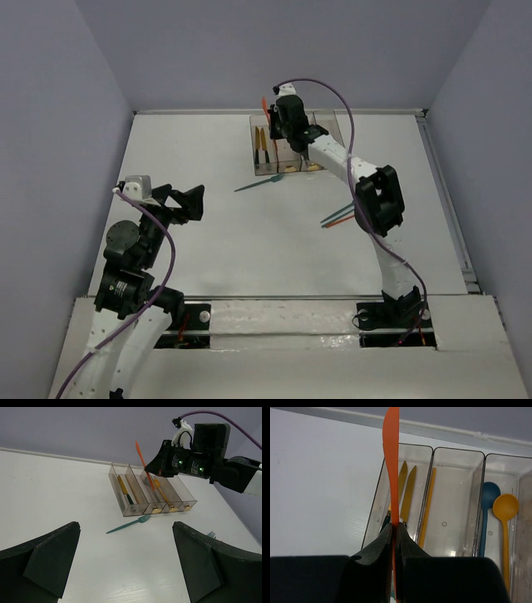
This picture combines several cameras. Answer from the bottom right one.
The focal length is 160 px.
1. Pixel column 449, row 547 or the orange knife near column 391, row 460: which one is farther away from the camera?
Pixel column 449, row 547.
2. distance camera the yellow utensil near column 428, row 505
303 mm.
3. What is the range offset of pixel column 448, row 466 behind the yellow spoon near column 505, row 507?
45 mm.
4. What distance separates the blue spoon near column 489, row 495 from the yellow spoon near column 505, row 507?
34 mm.
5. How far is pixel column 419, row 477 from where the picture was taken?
319 mm.
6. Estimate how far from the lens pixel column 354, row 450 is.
361 mm.
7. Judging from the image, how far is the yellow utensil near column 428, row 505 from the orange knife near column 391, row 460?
175 mm.
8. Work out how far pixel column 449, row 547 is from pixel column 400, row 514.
105 mm.
